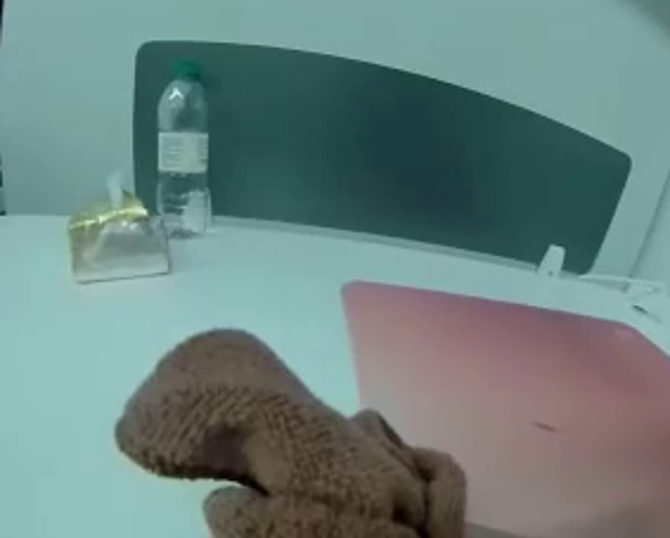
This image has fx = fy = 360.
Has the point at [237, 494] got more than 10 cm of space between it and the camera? no
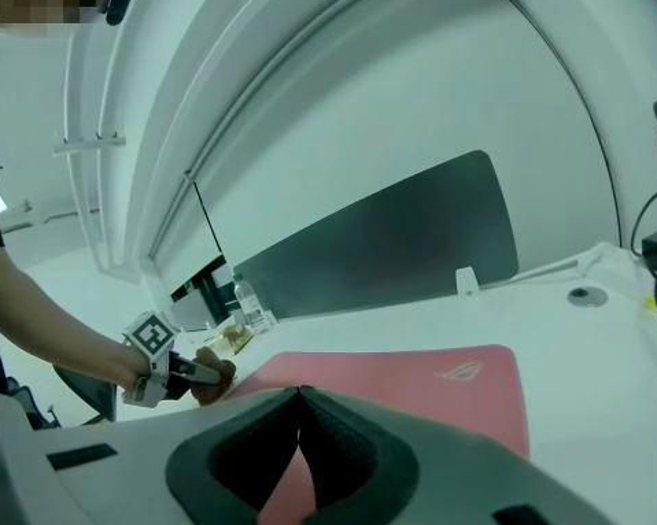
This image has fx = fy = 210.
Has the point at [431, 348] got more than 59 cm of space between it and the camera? no
